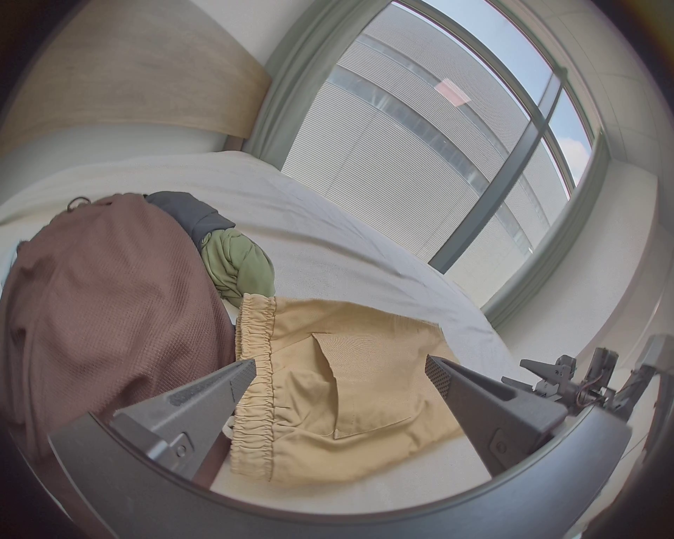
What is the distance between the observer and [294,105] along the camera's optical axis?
759 mm

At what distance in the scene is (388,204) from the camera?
118.6 cm

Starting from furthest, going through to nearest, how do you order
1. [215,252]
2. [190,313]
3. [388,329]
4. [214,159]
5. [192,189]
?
[214,159], [192,189], [388,329], [215,252], [190,313]

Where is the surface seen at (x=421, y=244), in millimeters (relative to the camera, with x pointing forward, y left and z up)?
(1335, -658, 194)

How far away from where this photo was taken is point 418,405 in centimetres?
19.2

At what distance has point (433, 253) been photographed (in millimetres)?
1376

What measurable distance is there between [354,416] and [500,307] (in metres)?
1.928

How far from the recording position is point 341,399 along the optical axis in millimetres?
134

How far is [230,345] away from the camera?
6.02 inches

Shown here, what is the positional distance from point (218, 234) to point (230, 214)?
0.509 feet

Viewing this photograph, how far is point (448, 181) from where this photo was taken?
1093mm

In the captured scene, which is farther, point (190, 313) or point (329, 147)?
point (329, 147)

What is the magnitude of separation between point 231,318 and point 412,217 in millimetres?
1309

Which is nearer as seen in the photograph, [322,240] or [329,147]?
[322,240]

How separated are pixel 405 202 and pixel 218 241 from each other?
1.235 m

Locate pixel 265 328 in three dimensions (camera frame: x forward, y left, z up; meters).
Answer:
(0.157, 0.067, -0.055)

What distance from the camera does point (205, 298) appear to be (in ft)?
0.504

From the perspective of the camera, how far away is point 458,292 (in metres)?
1.133

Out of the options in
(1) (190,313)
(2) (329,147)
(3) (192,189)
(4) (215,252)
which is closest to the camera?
(1) (190,313)

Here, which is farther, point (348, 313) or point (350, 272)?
point (350, 272)

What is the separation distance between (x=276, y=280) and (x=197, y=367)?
0.182 meters

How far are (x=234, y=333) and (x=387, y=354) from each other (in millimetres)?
196

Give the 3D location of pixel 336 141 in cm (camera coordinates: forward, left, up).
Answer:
(99.1, 0.4, 79.8)
